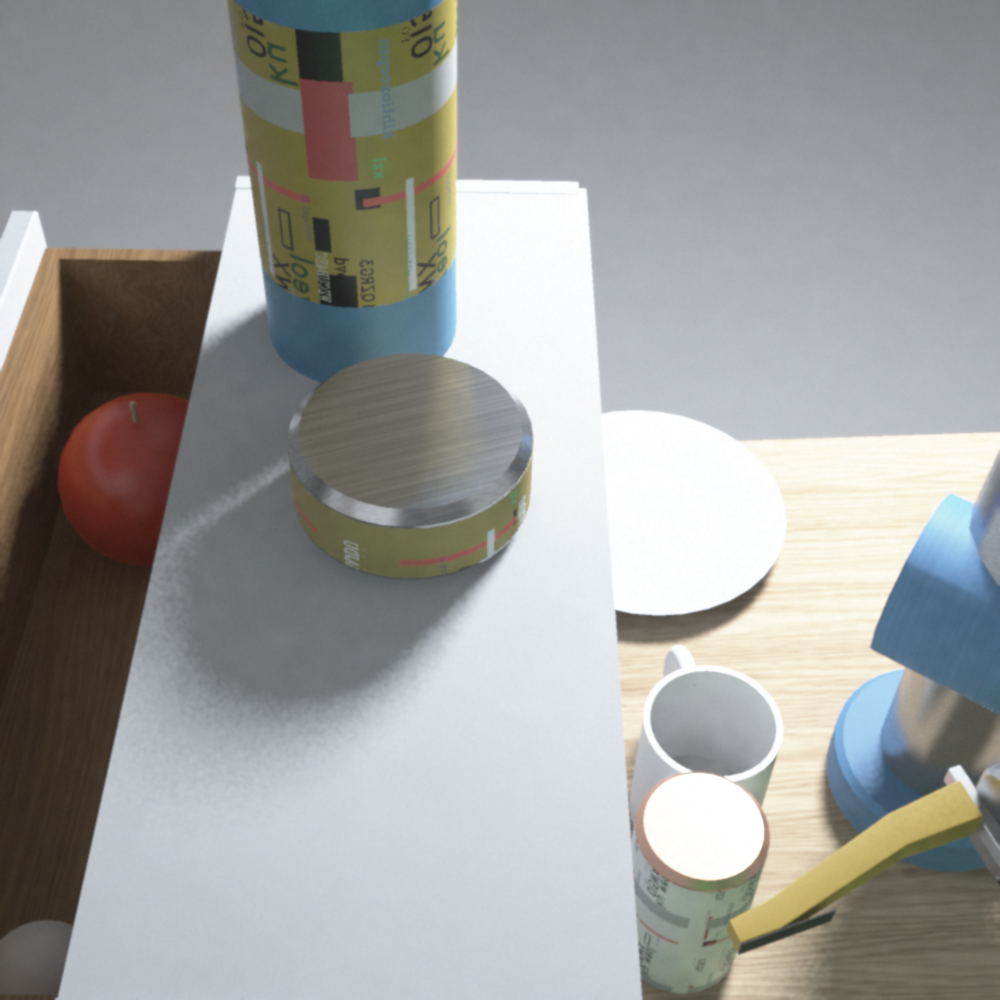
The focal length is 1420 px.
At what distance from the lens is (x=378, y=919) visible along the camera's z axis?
0.401 m

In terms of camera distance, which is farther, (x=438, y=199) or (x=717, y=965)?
(x=717, y=965)

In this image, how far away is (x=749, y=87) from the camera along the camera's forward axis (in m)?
2.576

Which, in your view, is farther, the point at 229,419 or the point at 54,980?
the point at 229,419

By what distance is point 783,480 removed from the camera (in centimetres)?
102.2

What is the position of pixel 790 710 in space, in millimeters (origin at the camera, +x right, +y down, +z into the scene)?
(182, 132, 885)

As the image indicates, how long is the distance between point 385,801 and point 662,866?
0.286 m

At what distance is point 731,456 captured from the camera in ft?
3.327

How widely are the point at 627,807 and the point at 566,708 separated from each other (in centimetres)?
4.0

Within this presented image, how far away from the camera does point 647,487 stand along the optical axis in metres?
1.009

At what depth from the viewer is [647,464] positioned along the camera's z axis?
1.023 m

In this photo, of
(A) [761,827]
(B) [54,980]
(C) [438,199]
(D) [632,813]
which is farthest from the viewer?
(D) [632,813]

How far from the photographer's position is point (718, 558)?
962 mm

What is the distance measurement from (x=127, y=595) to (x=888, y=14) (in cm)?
253.9

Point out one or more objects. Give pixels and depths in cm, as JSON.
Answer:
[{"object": "plate", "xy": [685, 514], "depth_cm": 99.2}]

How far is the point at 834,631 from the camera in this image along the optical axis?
3.046 ft

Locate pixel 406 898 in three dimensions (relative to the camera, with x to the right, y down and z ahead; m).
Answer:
(-0.027, 0.114, 0.405)

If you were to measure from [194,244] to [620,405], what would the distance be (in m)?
0.740
